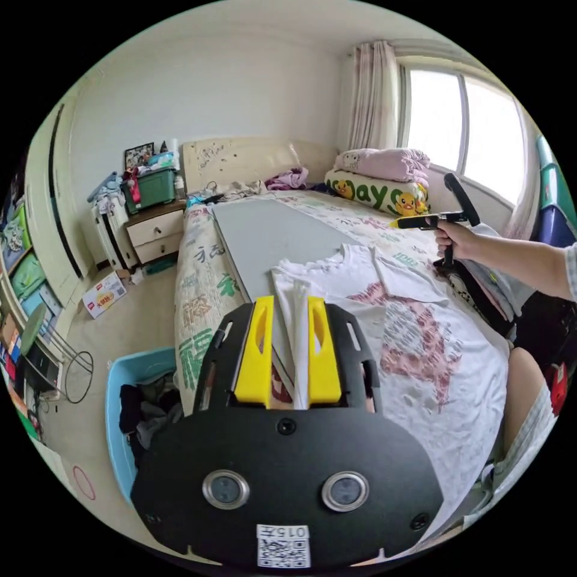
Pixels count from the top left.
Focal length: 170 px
[INFO] camera range to pixel [293, 326] (mm): 357
[INFO] est. distance pixel [429, 282] to pixel [265, 261] (mm): 592
[INFO] pixel [410, 384]-pixel [265, 261] closer to camera: pixel [410, 384]
[INFO] dist pixel [293, 326] to pixel [410, 384] (mm): 274
[INFO] measured depth of pixel [354, 247] (mm): 635
